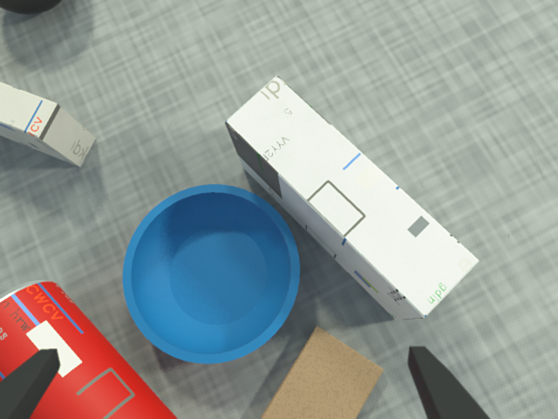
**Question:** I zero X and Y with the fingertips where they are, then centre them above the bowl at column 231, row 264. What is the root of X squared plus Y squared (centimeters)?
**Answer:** Approximately 4.9 cm.

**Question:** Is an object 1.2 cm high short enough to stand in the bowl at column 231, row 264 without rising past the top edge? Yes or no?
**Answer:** Yes.

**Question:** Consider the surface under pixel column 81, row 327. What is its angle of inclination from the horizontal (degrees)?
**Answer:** Approximately 72 degrees.

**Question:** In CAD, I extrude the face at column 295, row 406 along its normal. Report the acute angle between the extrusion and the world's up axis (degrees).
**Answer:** Approximately 0 degrees.

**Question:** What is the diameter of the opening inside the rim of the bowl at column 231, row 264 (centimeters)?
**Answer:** Approximately 8.5 cm.

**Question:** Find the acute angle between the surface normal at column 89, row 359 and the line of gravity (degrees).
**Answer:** Approximately 52 degrees.

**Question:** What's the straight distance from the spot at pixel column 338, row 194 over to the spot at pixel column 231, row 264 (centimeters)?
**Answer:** Approximately 8.8 cm.

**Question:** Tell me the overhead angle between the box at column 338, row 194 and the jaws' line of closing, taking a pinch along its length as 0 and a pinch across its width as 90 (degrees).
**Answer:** Approximately 47 degrees.

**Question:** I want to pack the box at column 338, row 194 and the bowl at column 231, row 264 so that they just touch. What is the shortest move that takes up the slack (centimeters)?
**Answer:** Approximately 0.8 cm.

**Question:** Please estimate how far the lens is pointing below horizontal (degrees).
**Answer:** Approximately 76 degrees.

